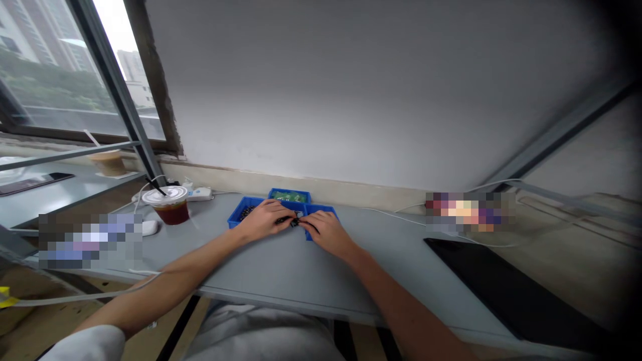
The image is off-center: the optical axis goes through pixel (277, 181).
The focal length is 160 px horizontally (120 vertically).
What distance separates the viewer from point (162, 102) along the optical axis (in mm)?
490

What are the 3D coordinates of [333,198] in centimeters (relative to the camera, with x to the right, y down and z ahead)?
(21.2, 8.7, 60.1)

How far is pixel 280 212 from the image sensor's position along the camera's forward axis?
35.3cm

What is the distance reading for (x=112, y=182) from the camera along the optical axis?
0.59 meters

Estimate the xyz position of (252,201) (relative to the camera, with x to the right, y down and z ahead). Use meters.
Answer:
(-0.083, 0.090, 0.540)

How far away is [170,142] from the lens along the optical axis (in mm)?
569

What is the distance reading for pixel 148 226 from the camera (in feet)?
1.42

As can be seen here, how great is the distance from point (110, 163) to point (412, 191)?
1.11 metres

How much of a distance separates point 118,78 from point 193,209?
1.727 ft

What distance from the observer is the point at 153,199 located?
0.40 meters

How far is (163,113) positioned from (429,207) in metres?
0.96

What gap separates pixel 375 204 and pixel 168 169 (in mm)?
829

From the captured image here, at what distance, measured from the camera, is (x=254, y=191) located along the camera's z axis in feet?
2.11

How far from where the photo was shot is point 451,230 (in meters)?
0.50

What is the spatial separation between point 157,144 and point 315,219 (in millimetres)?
638

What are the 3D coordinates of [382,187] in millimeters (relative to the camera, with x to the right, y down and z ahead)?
(372, 29, 560)

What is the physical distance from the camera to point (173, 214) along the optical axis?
1.442ft
